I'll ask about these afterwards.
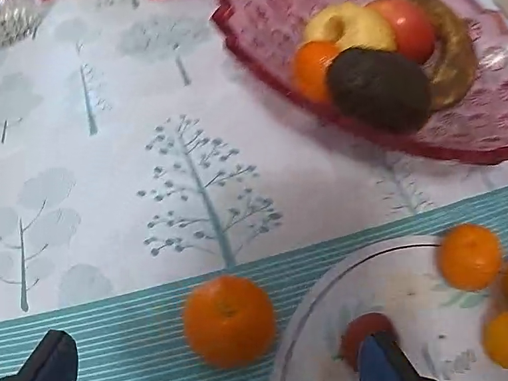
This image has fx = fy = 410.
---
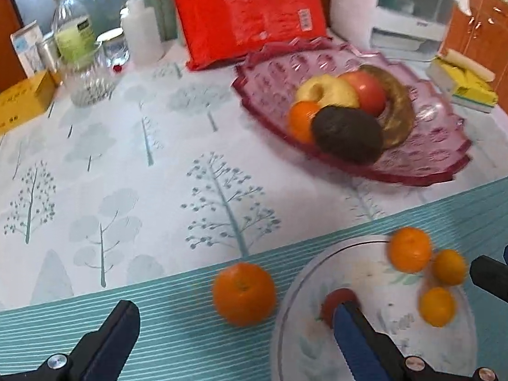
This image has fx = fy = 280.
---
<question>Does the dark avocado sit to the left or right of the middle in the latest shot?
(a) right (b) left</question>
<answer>(a) right</answer>
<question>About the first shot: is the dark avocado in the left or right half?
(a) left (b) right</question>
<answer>(b) right</answer>
